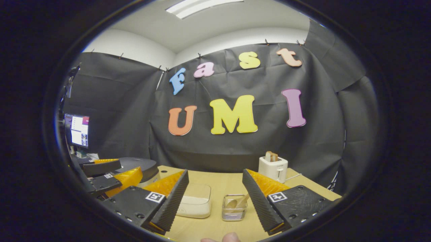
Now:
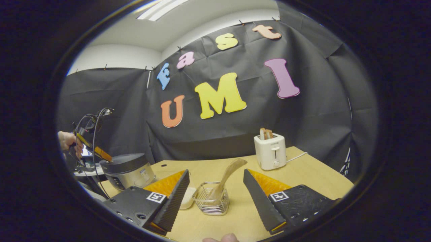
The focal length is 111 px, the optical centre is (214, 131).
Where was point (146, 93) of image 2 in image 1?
[155, 94]
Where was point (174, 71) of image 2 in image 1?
[189, 78]
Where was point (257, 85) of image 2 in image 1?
[271, 111]
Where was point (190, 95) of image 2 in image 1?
[203, 108]
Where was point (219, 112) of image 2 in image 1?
[231, 131]
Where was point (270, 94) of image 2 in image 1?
[280, 122]
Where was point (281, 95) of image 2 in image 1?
[289, 124]
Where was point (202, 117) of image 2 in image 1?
[212, 132]
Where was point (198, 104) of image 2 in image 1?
[211, 119]
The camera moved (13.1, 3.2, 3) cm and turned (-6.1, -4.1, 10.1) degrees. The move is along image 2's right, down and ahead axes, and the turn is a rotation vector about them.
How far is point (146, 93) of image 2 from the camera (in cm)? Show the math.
Match in image 1: (155, 94)
Lens distortion: too large to triangulate
Depth ≈ 119.9 cm
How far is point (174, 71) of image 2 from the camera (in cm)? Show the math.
Match in image 1: (189, 78)
Lens distortion: too large to triangulate
Depth ≈ 99.2 cm
